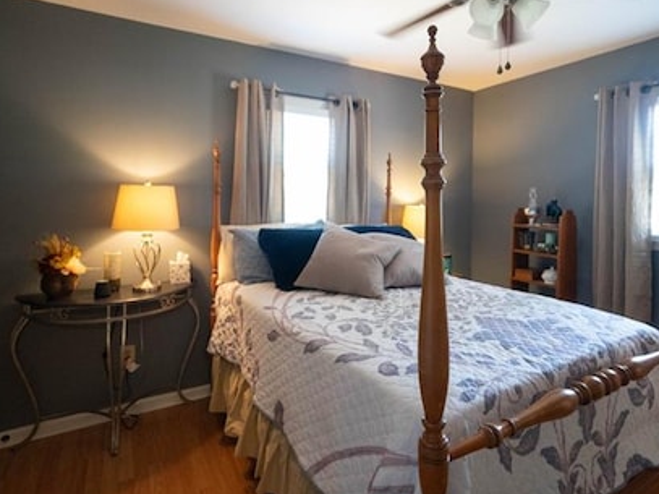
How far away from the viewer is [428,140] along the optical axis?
2.98 ft

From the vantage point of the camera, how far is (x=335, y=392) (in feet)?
4.28

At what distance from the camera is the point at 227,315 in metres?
2.36

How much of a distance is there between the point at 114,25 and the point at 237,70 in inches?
30.3

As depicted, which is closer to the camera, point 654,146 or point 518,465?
point 518,465

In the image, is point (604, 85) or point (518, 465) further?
point (604, 85)

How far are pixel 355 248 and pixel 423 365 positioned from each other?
1332 millimetres

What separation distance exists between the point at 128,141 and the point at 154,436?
69.6 inches

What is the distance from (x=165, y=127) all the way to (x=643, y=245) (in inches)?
131

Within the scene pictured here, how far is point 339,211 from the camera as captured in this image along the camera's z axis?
3172 millimetres

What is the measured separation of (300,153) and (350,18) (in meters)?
1.07

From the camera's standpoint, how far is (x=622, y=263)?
8.48 feet

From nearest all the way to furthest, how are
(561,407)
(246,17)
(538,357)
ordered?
(561,407) → (538,357) → (246,17)

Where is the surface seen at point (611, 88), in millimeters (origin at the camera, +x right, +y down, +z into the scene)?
(2082, -1173, 2584)

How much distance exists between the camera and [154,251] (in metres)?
2.64

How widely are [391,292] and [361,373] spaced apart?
0.98 meters

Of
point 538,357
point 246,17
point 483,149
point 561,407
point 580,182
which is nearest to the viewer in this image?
point 561,407

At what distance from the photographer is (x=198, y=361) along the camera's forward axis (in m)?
2.85

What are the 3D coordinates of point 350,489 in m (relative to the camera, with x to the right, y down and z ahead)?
(0.07, 0.67, 1.16)

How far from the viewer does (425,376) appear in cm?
89

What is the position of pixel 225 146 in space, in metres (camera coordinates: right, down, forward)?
(-0.73, -0.74, 2.81)

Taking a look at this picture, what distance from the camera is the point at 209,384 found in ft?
9.46

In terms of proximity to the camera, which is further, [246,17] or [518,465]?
[246,17]
